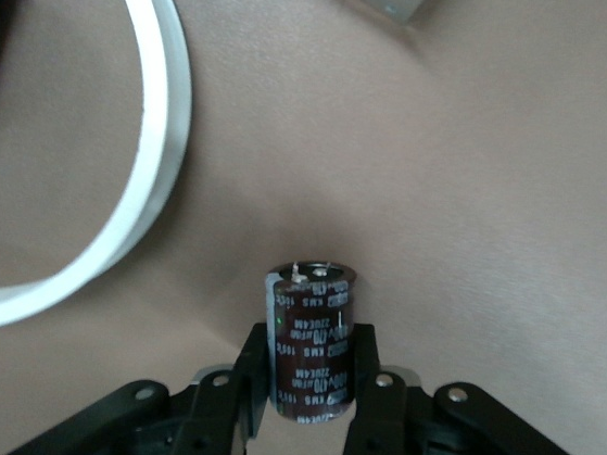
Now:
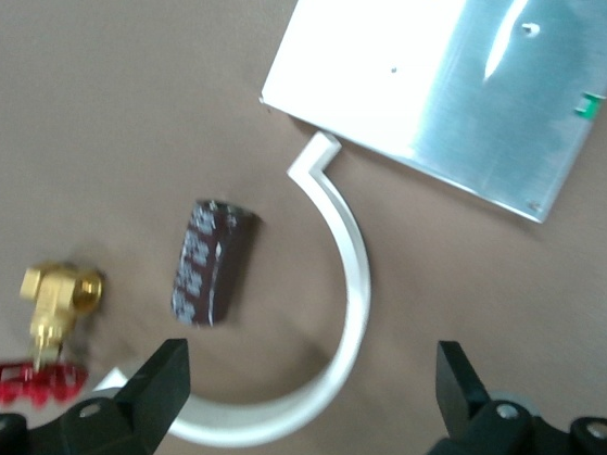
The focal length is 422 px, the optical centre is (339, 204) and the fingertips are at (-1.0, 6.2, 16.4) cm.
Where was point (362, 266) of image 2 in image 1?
[176, 84]
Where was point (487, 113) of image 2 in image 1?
out of view
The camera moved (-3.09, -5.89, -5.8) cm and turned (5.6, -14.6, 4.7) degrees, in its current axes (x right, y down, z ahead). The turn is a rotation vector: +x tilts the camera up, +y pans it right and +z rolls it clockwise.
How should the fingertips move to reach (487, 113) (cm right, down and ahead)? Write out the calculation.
Same point in image 1: out of view, so can't triangulate
Depth ≈ 17.0 cm
Right of the camera = (x - centre x) × depth / focal length = (487 - 339) × 17.0 / 422 = 6.0 cm
Down from the camera = (y - centre y) × depth / focal length = (113 - 204) × 17.0 / 422 = -3.7 cm
Offset = (right, down, depth) - fingertips = (6.0, -3.7, 17.0) - (-1.0, 6.2, 16.4) = (7.0, -9.9, 0.6) cm
Between the fingers? no
